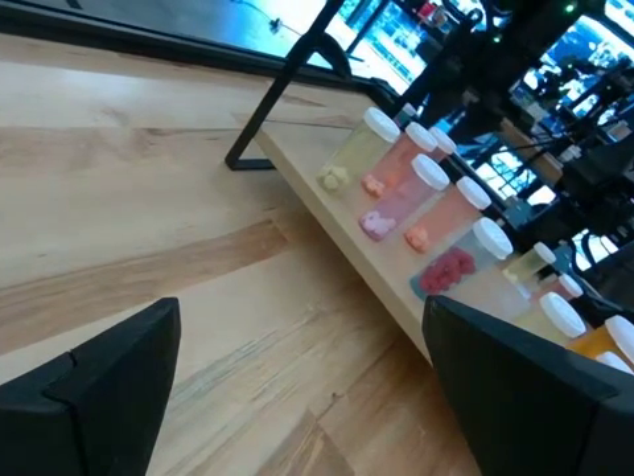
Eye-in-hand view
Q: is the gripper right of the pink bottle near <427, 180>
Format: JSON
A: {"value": false}
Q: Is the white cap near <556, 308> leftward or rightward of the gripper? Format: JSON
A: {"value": "right"}
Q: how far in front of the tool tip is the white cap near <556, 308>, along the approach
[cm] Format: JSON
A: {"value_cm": 11.6}
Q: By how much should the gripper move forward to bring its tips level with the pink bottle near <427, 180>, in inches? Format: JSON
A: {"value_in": 6.6}
